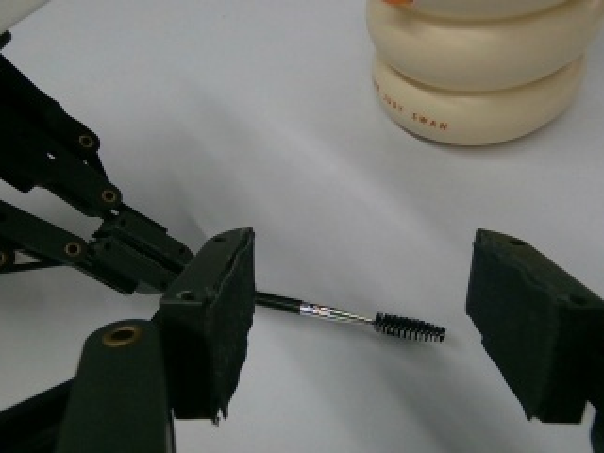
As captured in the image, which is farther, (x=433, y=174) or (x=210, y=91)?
(x=210, y=91)

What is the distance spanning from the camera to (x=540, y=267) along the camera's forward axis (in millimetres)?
77

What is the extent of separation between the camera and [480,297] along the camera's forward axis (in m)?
0.091

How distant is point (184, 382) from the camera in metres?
0.071

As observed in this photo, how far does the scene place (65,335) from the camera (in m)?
0.199

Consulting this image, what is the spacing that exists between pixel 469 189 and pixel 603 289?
0.066 m

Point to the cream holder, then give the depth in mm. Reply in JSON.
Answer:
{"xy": [489, 76], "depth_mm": 158}

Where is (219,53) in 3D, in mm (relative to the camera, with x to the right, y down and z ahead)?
(-59, -125, 300)

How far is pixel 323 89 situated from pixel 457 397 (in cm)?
18.5

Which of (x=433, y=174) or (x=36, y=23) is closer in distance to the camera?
(x=433, y=174)

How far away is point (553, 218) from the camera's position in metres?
0.168

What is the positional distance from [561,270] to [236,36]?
293mm

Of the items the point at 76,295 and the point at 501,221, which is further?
the point at 76,295

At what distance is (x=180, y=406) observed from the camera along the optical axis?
0.237ft

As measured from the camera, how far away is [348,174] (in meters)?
0.208

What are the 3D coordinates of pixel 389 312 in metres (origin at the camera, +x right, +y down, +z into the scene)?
(0.036, 0.035, 0.164)

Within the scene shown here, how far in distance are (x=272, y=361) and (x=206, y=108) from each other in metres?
0.174

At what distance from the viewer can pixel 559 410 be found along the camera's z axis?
0.069 m
